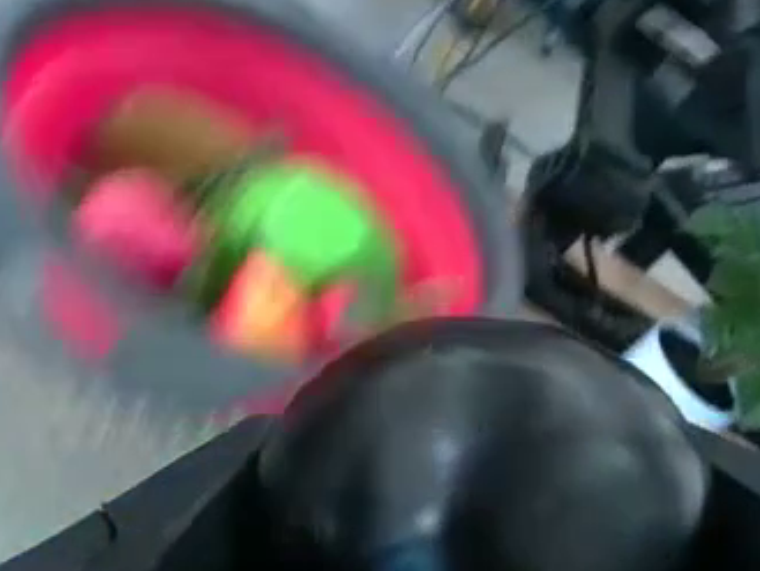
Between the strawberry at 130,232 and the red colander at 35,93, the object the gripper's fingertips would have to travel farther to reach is the red colander.
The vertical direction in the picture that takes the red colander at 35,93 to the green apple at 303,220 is down.
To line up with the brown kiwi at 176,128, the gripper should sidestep left.
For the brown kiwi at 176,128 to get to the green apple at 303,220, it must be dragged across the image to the right.
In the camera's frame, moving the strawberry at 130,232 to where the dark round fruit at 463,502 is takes 78 millimeters right, 41 millimeters down and 124 millimeters back.
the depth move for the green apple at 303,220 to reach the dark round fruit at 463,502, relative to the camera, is closer
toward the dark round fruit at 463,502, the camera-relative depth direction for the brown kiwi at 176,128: closer
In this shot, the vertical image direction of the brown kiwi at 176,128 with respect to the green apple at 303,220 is up.
